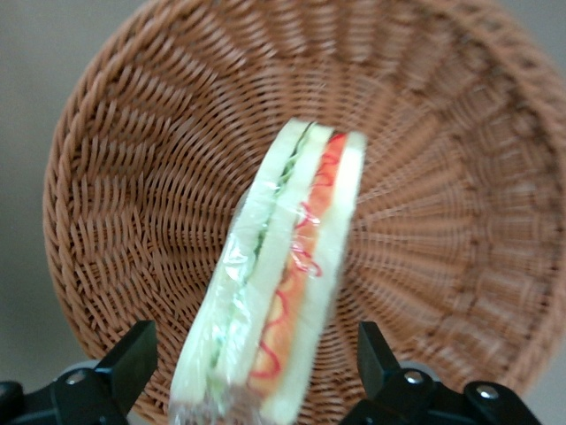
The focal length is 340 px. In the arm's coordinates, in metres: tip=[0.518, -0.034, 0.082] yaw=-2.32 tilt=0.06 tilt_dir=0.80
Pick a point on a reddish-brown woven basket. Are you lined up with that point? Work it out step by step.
Reddish-brown woven basket: pixel (172, 119)
Spot straight below the gripper: (260, 327)
Error right in the image ≈ -0.060 m
Error up in the image ≈ 0.104 m
Image right, in the arm's axes = (cos(yaw), sin(yaw)) = (cos(-2.32), sin(-2.32)) = (-0.681, -0.732)
Image up, in the arm's axes = (-sin(yaw), cos(yaw)) = (0.732, -0.681)
Move = error right × image right + error up × image up = -0.060 × (-0.681, -0.732) + 0.104 × (0.732, -0.681) = (0.117, -0.027) m
New position = tip + move = (0.518, -0.034) + (0.117, -0.027) = (0.635, -0.061) m
Distance to move = √(0.117² + (-0.027)²) = 0.120 m
Lined up (within 0.02 m)? 0.120 ≥ 0.02, so no
